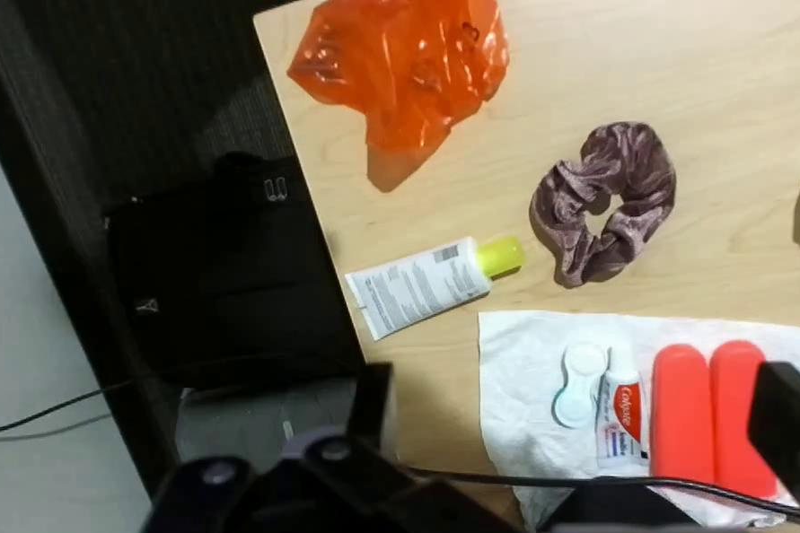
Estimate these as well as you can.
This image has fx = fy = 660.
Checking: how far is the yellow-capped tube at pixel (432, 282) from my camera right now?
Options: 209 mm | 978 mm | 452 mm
452 mm
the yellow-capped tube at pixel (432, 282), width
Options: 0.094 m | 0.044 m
0.044 m
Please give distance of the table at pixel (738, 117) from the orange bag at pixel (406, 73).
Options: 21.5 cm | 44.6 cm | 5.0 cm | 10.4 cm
21.5 cm
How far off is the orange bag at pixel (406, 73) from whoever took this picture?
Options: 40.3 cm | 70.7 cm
40.3 cm
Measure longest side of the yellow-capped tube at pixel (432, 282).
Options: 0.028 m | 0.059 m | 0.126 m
0.126 m
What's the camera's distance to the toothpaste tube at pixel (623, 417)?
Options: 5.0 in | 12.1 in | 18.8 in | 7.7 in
18.8 in
